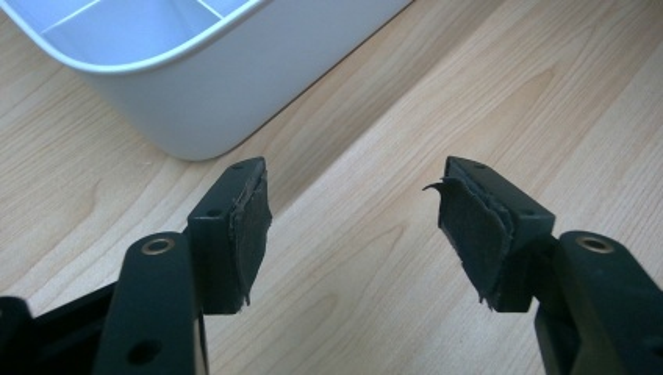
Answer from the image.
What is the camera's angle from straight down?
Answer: 23 deg
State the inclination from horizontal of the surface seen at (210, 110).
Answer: 85 deg
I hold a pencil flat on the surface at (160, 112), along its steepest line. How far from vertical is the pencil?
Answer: 6 deg
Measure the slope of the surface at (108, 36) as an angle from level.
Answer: 76 deg
